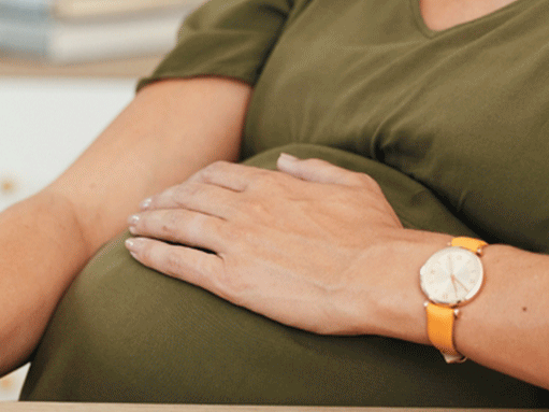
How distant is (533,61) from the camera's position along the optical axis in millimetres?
913

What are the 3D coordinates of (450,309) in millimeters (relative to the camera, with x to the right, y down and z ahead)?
(104, 62, 774)

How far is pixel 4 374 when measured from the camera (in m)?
0.94

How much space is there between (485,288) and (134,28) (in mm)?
1117

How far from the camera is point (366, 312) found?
811 millimetres

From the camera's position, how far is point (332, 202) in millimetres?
881

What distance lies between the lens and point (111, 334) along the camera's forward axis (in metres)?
0.89

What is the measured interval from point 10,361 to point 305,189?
26cm

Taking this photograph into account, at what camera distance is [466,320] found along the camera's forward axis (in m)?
0.77

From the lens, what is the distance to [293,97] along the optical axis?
3.44 ft

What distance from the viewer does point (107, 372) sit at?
887 mm

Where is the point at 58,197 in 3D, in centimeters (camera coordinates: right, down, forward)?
(-18, -1, 103)

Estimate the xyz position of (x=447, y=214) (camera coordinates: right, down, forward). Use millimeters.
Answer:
(123, 6, 933)

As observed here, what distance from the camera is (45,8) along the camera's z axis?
175 centimetres

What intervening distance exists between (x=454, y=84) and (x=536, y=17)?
0.08 meters

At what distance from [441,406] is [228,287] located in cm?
16

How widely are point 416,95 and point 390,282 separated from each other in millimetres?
205

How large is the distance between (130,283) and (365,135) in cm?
22
